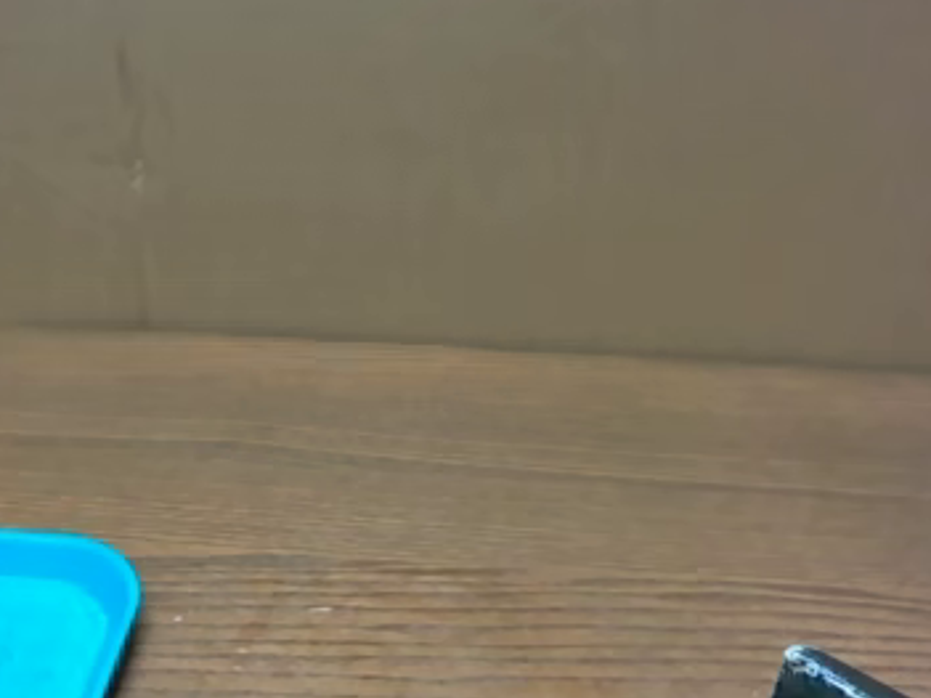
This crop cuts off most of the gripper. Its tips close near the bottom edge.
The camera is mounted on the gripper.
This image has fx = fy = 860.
Counting only the direction the gripper points, the tray at (14, 601) is ahead of the jaw tips by 22cm.
The TCP must translate sideways to align with the tray at (14, 601), by 15cm left.
